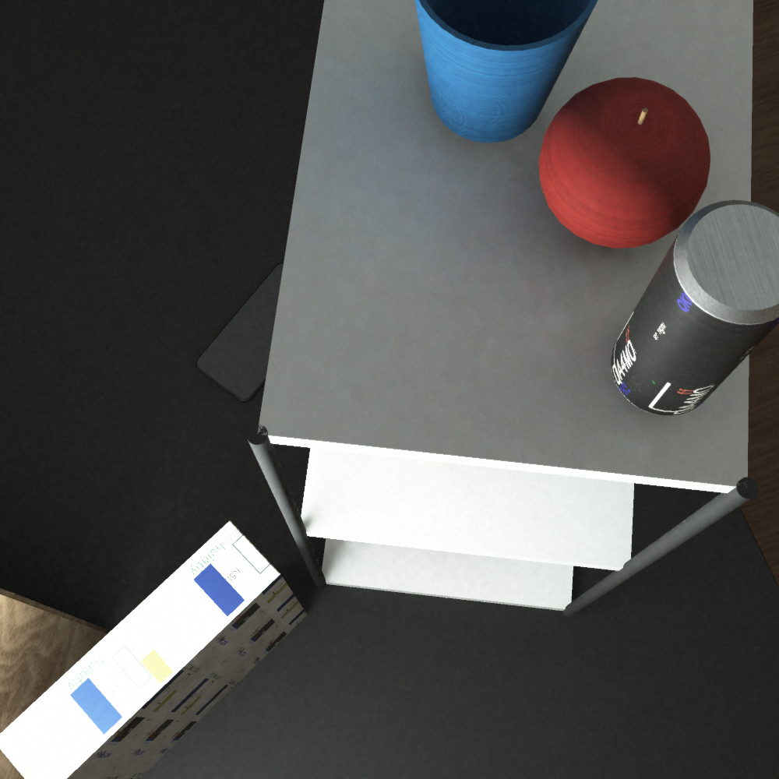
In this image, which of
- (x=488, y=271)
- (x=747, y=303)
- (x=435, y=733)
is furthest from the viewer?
(x=435, y=733)

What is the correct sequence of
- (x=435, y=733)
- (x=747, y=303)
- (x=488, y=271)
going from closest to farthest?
(x=747, y=303) < (x=488, y=271) < (x=435, y=733)

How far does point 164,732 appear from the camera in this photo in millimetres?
919

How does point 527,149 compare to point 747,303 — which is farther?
point 527,149

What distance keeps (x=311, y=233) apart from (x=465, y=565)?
0.555 meters

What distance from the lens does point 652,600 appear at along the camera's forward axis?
105.7 cm

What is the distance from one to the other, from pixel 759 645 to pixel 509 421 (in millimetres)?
628

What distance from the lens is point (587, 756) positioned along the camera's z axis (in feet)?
3.325

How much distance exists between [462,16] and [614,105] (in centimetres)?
11.6

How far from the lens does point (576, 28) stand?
491 mm

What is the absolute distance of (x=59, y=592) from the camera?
105.8cm

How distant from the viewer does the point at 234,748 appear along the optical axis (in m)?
1.015

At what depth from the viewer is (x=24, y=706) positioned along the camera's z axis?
87.5cm

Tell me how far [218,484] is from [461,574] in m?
0.259

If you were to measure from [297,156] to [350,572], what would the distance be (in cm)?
46.7

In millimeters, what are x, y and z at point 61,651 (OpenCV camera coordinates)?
(-278, 222, 918)

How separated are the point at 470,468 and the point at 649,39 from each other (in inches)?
13.18

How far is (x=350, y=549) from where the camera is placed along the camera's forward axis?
41.61 inches

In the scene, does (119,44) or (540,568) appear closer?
(540,568)

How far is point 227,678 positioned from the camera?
95.9cm

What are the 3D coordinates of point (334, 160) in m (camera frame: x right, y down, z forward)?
(-0.030, -0.124, 0.585)

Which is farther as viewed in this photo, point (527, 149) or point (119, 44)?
point (119, 44)

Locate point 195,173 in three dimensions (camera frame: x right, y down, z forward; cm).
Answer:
(-21.4, -23.9, 119.8)
